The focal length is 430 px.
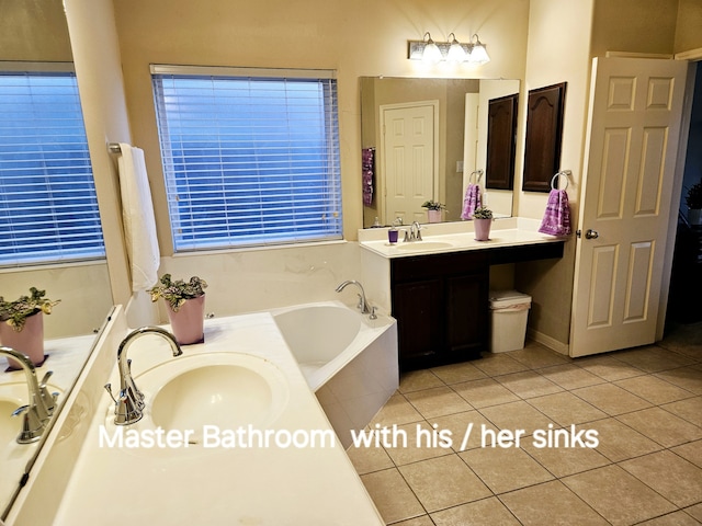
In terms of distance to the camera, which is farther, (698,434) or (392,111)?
(392,111)

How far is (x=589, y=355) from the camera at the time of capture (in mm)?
3193

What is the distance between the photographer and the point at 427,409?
256 centimetres

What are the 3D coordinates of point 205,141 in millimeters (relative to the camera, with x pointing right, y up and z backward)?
(-936, 780, -2797)

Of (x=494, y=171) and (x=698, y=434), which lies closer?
(x=698, y=434)

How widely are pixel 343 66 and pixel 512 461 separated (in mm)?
2584

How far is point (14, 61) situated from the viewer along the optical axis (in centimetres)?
98

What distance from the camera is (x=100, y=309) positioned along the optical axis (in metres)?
1.48

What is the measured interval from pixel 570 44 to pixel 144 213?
287 centimetres

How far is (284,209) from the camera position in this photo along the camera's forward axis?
10.1 feet

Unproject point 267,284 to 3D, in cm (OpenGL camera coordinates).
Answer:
(-59, -15, -306)

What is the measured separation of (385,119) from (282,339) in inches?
78.6

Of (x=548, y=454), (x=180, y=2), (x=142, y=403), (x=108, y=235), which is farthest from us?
(x=180, y=2)

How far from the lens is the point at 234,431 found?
3.57 ft

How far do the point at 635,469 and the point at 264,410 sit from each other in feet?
5.96

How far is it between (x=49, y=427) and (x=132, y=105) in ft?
7.36

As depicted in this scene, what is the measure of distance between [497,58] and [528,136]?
0.62m

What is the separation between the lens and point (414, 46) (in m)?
3.05

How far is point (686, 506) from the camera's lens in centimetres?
179

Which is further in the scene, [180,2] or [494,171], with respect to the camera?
[494,171]

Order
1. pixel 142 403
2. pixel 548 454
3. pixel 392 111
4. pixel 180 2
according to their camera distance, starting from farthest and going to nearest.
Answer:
pixel 392 111 > pixel 180 2 > pixel 548 454 > pixel 142 403

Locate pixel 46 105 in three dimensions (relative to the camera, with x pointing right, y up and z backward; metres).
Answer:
(-0.81, 0.42, -1.15)

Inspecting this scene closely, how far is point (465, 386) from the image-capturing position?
9.21 ft
